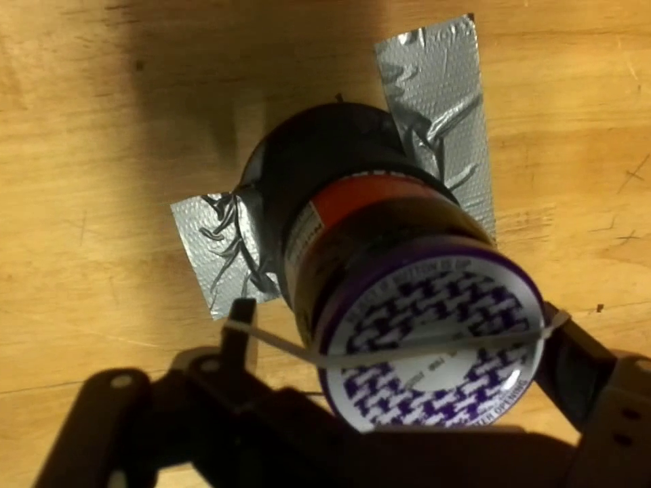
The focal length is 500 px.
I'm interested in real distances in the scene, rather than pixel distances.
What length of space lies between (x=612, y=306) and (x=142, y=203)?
0.286m

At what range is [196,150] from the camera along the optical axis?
23.7 centimetres

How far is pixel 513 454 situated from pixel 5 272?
0.818 feet

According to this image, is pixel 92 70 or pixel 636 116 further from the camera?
pixel 636 116

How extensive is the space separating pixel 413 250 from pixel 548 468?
0.063 m

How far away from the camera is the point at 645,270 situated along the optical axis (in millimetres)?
313

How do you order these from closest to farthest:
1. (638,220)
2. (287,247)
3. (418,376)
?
(418,376)
(287,247)
(638,220)

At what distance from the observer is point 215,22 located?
217 mm

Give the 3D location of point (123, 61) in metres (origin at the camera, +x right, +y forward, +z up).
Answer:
(-0.090, 0.216, 0.081)

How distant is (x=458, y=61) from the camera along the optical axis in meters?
0.243

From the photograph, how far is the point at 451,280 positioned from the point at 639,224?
0.715 ft

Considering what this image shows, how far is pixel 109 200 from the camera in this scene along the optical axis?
0.239 m

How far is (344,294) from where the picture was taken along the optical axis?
139 mm

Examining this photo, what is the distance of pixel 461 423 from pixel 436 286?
0.050 meters

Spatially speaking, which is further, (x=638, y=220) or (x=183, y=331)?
(x=638, y=220)

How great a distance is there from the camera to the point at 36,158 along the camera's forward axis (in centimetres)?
22.5

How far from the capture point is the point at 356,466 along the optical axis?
77mm

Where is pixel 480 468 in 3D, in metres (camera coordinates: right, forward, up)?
(0.027, 0.088, -0.039)

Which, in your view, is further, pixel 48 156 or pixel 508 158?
pixel 508 158

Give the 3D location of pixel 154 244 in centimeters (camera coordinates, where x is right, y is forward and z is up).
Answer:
(-8.8, 25.2, 0.0)

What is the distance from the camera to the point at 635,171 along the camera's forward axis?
285 millimetres

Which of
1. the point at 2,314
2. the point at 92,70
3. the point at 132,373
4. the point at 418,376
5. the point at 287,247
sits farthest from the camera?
the point at 2,314

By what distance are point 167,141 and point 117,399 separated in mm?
161
